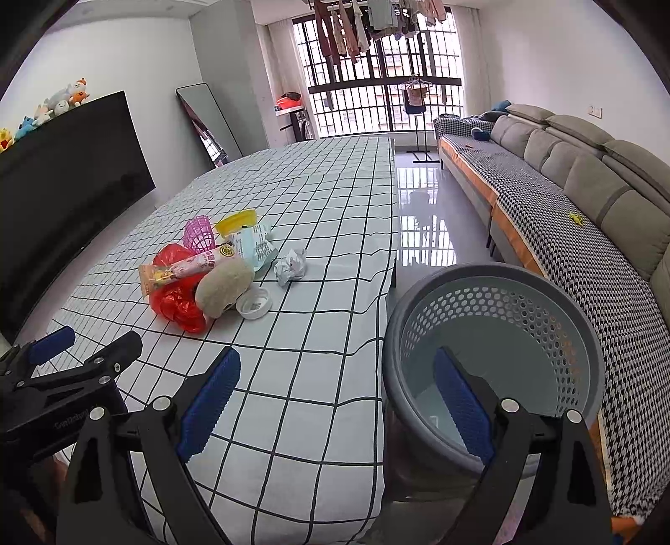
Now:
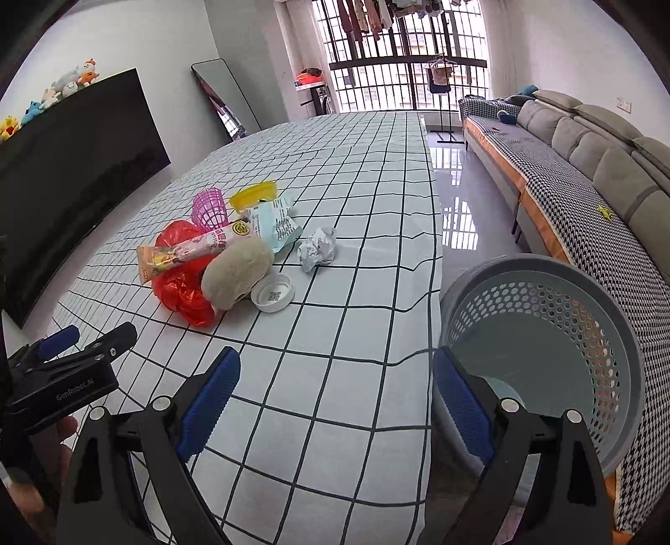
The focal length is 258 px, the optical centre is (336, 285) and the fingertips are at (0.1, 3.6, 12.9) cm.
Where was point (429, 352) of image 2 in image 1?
[375, 341]
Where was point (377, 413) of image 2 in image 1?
[338, 392]
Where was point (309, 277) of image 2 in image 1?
[284, 290]
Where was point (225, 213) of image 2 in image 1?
[212, 237]
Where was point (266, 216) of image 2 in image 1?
[248, 240]
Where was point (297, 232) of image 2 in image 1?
[274, 253]
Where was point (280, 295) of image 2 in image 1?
[260, 305]
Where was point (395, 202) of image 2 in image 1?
[358, 224]
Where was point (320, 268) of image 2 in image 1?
[293, 282]
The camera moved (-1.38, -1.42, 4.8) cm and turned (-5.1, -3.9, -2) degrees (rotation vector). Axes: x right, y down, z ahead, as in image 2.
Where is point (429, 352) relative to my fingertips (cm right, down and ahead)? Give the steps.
Match in image 1: (375, 341)
Lens distortion: too large to triangulate
Estimated depth: about 14.7 cm
Right of the camera: about 5.6 cm
Down from the camera: about 4.0 cm
From the fingertips = (right, down, depth) - fingertips = (5.6, 4.0, 14.7) - (0.1, 3.6, 12.9) = (5.5, 0.4, 1.8) cm
Is that point where the fingertips would close? no
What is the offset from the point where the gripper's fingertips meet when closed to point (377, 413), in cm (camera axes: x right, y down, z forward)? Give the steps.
Match in image 1: (338, 392)
Lens distortion: too large to triangulate
Estimated depth: about 14.7 cm
Right of the camera: about 2.5 cm
Down from the camera: about 8.0 cm
From the fingertips = (right, down, depth) - fingertips = (2.5, 8.0, 14.7) - (0.1, 3.6, 12.9) = (2.4, 4.4, 1.8) cm
Is that point where the fingertips would close? no
